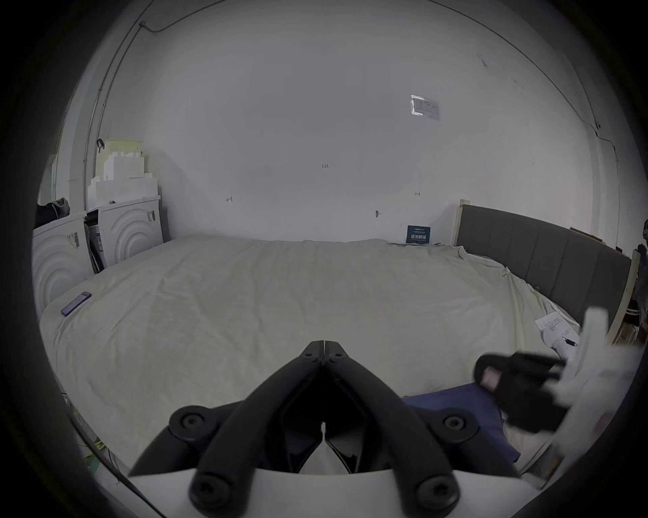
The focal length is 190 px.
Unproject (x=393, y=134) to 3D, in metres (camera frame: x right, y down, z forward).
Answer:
(0.436, -0.790, 0.992)

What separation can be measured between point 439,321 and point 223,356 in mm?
495

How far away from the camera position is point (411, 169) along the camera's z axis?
1.063 meters

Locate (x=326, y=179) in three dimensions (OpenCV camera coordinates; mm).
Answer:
(14, -492, 1109)

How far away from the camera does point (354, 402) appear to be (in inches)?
2.39

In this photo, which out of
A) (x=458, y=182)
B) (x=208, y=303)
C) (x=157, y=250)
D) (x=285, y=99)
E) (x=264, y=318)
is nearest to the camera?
(x=264, y=318)

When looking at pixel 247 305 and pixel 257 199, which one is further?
pixel 257 199

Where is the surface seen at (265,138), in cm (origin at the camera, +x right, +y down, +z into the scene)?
(-37.6, -77.2, 102.3)

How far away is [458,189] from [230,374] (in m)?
1.540

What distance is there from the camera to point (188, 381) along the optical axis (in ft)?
0.744

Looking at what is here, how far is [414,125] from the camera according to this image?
959 mm

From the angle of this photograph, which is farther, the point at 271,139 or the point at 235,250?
the point at 271,139

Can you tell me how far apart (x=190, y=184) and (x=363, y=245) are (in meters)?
1.297

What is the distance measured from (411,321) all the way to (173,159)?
70.24 inches

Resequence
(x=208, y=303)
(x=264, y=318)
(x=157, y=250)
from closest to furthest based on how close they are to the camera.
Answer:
(x=264, y=318) < (x=208, y=303) < (x=157, y=250)

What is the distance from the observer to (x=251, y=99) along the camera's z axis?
3.018 ft

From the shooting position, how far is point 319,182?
1.117m

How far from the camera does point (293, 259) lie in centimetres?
80.6

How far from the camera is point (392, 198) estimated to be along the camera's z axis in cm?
113.2

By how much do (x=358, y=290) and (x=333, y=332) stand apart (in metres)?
0.201

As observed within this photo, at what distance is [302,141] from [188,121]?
0.952 meters

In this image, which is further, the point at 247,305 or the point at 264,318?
the point at 247,305

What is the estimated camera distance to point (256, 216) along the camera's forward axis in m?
1.192
